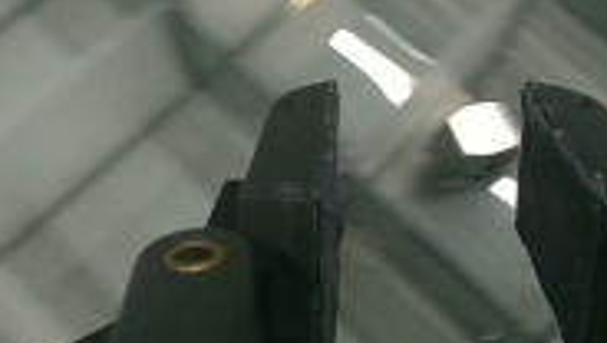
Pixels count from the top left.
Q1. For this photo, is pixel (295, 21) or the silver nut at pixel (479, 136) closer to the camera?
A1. The silver nut at pixel (479, 136)

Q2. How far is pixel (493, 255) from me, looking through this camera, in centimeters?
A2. Approx. 16.7 cm

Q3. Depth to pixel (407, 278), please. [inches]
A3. Approx. 6.6 in

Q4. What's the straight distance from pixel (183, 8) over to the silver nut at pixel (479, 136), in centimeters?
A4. Approx. 6.8 cm

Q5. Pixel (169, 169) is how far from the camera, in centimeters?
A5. Approx. 17.6 cm

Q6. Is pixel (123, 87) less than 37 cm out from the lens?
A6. Yep

